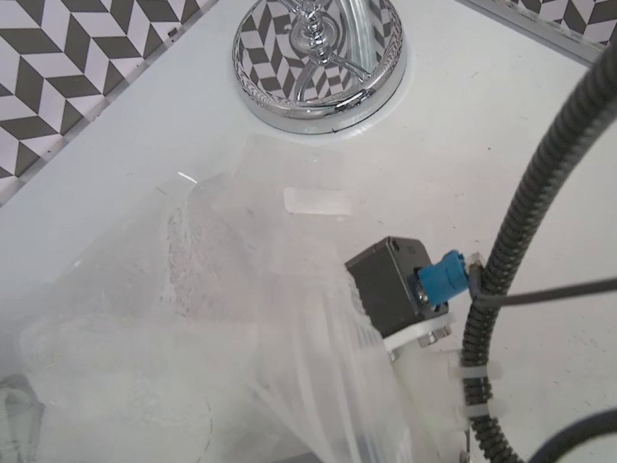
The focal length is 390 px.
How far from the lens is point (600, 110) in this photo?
0.074m

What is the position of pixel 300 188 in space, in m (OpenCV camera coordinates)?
(-0.003, -0.030, 0.322)

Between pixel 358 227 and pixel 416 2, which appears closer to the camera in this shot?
pixel 358 227

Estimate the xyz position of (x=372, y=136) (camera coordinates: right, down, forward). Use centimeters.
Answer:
(5.5, -7.1, 32.6)

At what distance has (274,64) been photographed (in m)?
0.358

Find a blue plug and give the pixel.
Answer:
(441,279)

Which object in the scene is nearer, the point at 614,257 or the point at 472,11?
the point at 614,257

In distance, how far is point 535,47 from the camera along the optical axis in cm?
33.0

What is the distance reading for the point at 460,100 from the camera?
32.4cm

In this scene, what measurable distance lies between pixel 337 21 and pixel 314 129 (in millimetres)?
94

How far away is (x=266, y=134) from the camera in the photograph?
351 millimetres

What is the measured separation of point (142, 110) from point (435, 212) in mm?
271

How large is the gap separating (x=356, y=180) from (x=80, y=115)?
0.269 m

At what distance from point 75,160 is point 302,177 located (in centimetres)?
19.9

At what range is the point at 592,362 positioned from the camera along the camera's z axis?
0.215 meters

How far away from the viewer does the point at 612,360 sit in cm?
21.3

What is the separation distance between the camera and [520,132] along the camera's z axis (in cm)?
29.9

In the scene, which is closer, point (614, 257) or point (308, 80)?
point (614, 257)
